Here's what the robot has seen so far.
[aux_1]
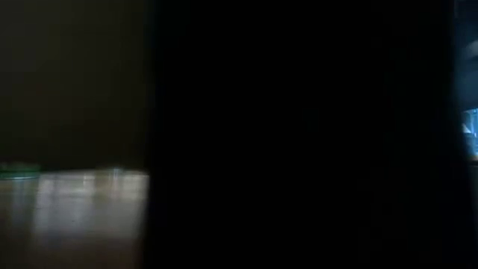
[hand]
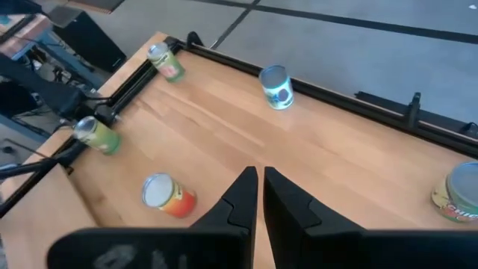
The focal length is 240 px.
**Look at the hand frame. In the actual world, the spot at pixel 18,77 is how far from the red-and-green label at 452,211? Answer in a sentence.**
As the crow flies, the spot at pixel 18,77 to the red-and-green label at 452,211 is 90.9 cm.

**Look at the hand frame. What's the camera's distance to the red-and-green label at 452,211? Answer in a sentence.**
The estimated depth of the red-and-green label at 452,211 from the camera is 34.1 cm.

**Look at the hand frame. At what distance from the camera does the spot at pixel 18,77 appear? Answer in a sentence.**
From where the picture was taken, the spot at pixel 18,77 is about 58.3 cm away.

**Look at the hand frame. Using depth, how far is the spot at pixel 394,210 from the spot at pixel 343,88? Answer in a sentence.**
Going straight from the spot at pixel 394,210 to the spot at pixel 343,88 covers 128.0 cm.

